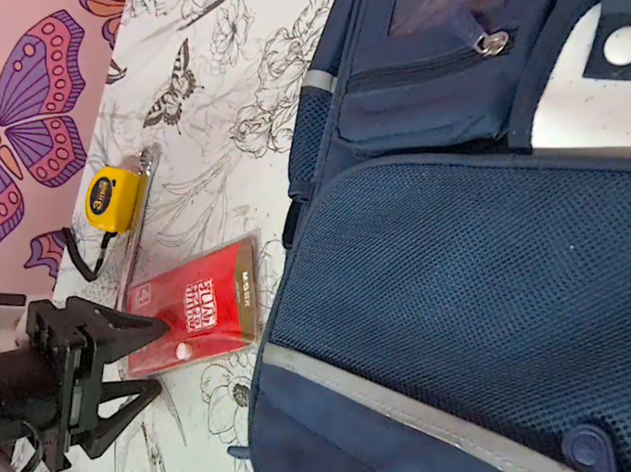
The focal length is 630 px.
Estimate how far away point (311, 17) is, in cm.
48.4
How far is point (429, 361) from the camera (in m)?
0.253
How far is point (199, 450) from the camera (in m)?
0.481
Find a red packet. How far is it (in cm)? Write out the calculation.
Position in the image: (205, 296)
Edges: (178, 267), (203, 358)
Size in pixels = √((203 − 178)² + (358 − 267)²) = 94 px
Physical size ≈ 7.8 cm
Distance from the camera = focal length × physical size / size in pixels = 630 × 7.8 / 94 = 52.3 cm
